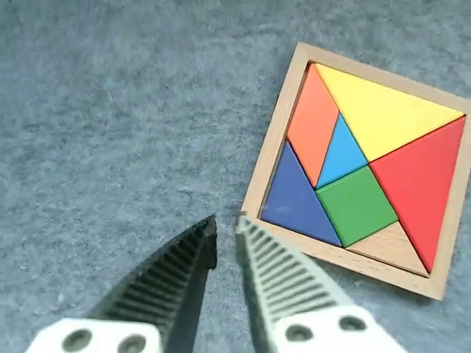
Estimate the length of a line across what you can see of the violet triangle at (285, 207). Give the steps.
True size ~ 3.3 cm
Edges: (264, 219), (314, 193)
Size in the image = sqrt((314 - 264)**2 + (219 - 193)**2) = 56 px
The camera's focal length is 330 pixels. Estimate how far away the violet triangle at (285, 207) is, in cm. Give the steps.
Distance from the camera = focal length * true size / size in the image = 330 * 3.3 / 56 = 19.4 cm
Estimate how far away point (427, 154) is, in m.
0.197
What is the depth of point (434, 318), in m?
0.188
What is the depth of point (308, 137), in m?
0.196
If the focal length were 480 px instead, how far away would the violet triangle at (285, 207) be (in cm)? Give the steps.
Distance from the camera = focal length * true size / size in the image = 480 * 3.3 / 56 = 28.3 cm
